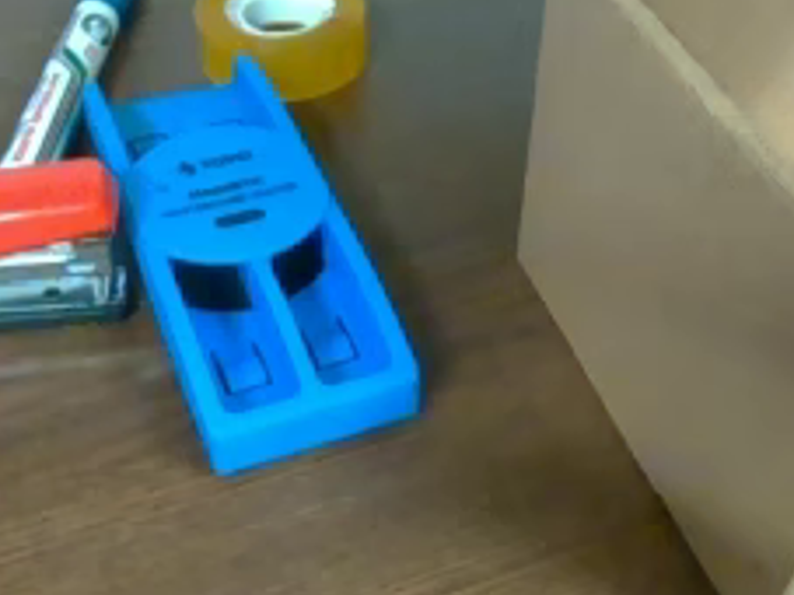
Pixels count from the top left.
Planning a pinch grasp: is the blue case narrower than the 9cm finger gap? Yes or no? -> yes
Seen from the camera, which is farther off, the yellow tape roll or the blue case? -> the yellow tape roll
